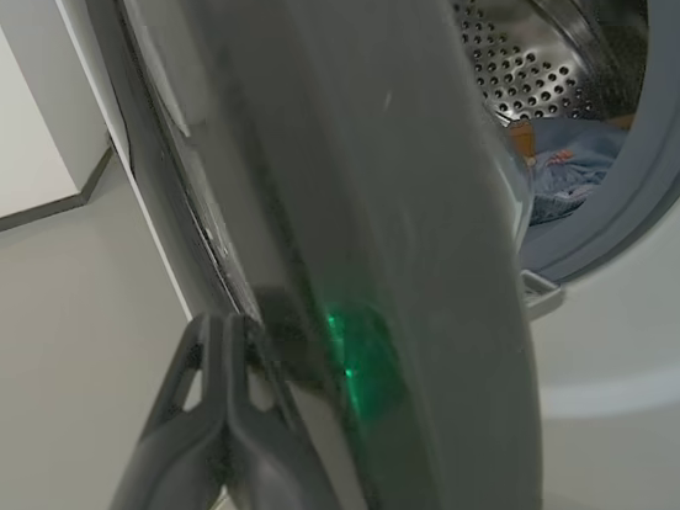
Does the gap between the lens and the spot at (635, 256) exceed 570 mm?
No.
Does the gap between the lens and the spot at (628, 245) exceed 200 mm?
Yes.
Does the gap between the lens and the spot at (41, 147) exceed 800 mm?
Yes.
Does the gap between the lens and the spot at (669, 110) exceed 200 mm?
Yes.
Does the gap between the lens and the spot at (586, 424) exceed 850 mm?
No.
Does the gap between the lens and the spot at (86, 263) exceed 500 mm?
Yes.
